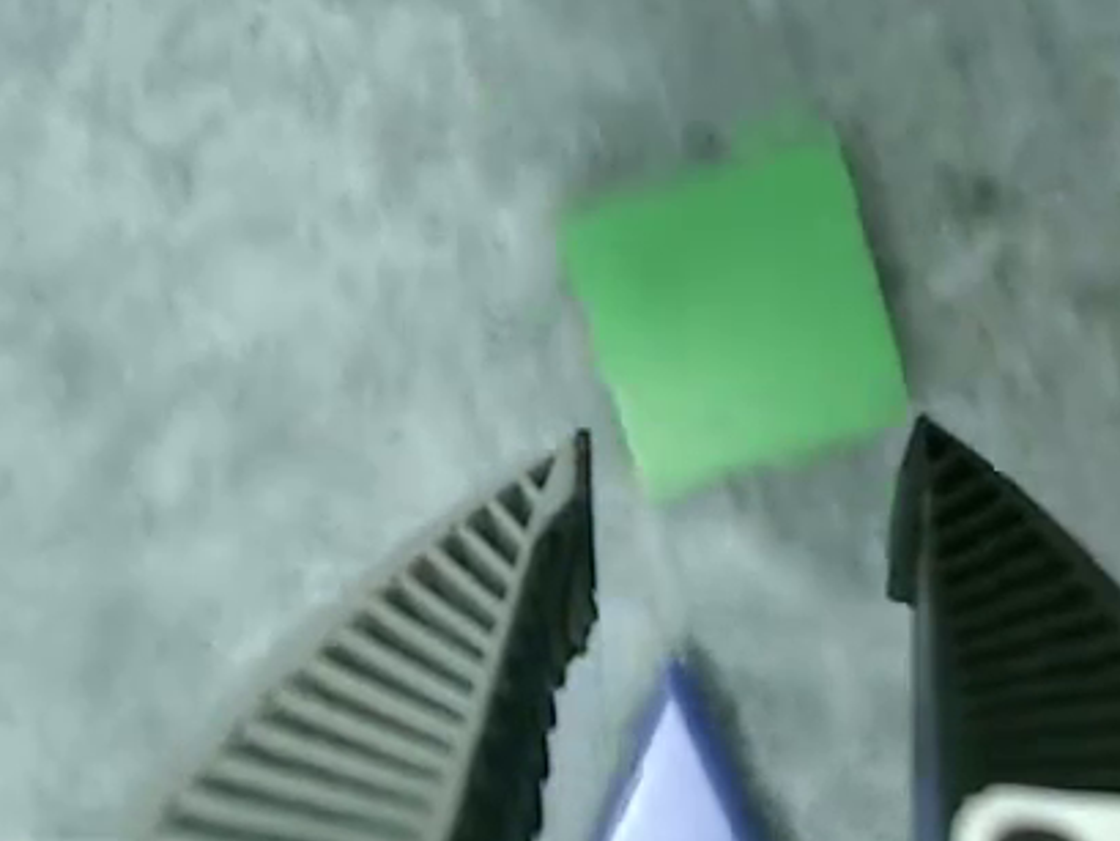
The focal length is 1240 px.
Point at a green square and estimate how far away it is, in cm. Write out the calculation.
Position in the image: (727, 289)
Edge pixels: (693, 174), (784, 458)
Size in pixels = sqrt((784 - 693)**2 + (458 - 174)**2) = 298 px
True size ~ 4.1 cm
Distance from the camera = focal length * true size / size in pixels = 1240 * 4.1 / 298 = 17.1 cm
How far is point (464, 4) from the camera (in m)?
0.18
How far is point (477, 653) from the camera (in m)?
0.10
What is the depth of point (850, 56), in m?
0.17
